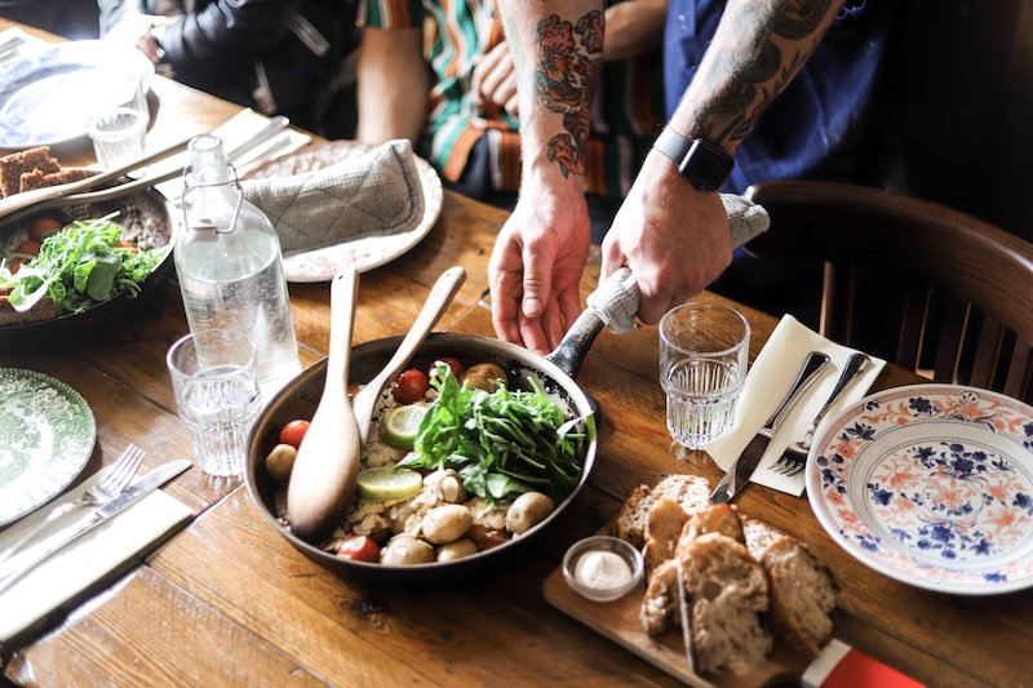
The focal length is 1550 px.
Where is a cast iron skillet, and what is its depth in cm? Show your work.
Location: (433, 349)
Edge pixels: (257, 501), (580, 387)
Size in the image = sqrt((580 - 257)^2 + (501 - 387)^2) = 343 px
Actual size: about 28.7 cm
Depth = focal length * actual size / size in the image = 1550 * 28.7 / 343 = 129.7 cm
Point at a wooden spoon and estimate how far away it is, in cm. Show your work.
Location: (328, 431)
Edge pixels: (315, 540), (349, 266)
Size in the image = sqrt((349 - 315)^2 + (540 - 266)^2) = 276 px
Actual size: about 21.6 cm
Depth = focal length * actual size / size in the image = 1550 * 21.6 / 276 = 121.3 cm
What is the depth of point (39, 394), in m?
1.390
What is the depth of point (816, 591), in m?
1.152
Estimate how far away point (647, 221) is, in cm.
142.3
